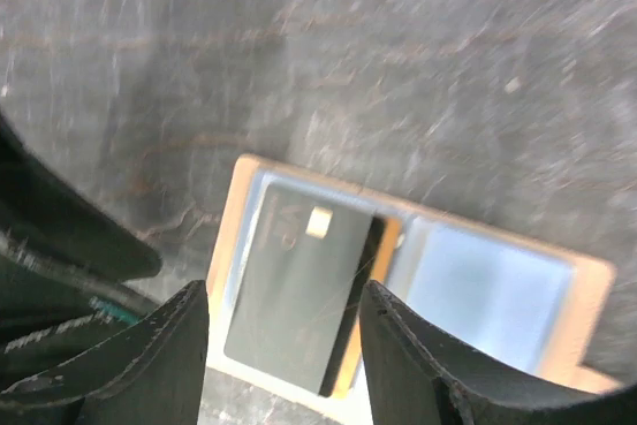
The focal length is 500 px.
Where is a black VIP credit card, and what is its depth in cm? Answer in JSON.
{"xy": [317, 238], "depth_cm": 21.4}
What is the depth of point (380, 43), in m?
0.208
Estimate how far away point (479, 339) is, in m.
0.197
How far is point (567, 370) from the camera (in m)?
0.188
